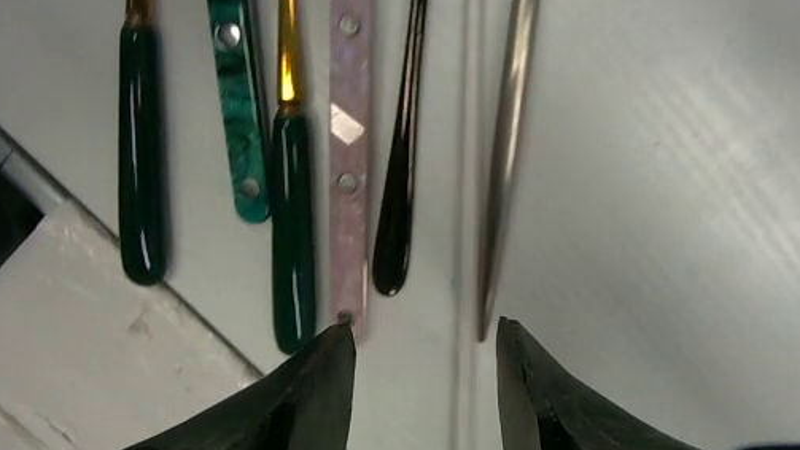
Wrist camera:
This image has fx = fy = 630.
Input: What gripper opening do I need for the dark green handle @ (142, 158)?
Output: Close to 1.3 centimetres.
Input: What does the dark green handle @ (142, 158) measure lengthwise?
Output: I'd say 8.1 centimetres.
Input: How far is the dark green handle @ (142, 158) from me, looking through this camera?
Output: The camera is 19.7 centimetres from the dark green handle @ (142, 158).
